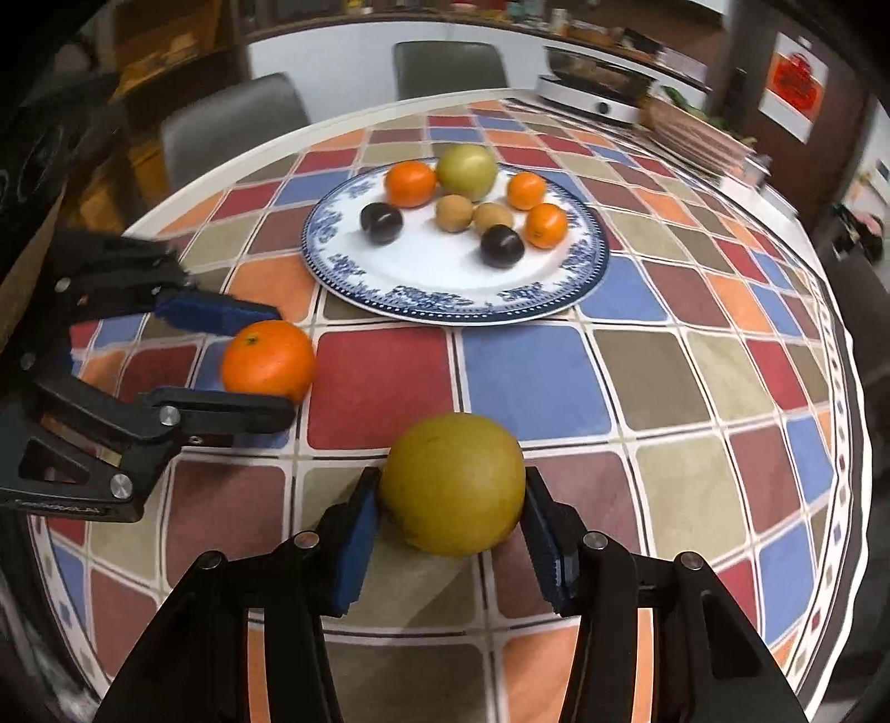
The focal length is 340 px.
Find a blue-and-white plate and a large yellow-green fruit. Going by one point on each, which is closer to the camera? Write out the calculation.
Blue-and-white plate: at (431, 277), depth ≈ 19.6 cm
Large yellow-green fruit: at (452, 485), depth ≈ 9.6 cm
Compare the depths: 9.6 < 19.6
Closer to the camera: large yellow-green fruit
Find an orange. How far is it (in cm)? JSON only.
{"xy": [270, 357], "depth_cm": 11.3}
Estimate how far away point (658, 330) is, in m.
0.190
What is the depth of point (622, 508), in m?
0.133
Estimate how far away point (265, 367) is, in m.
0.112
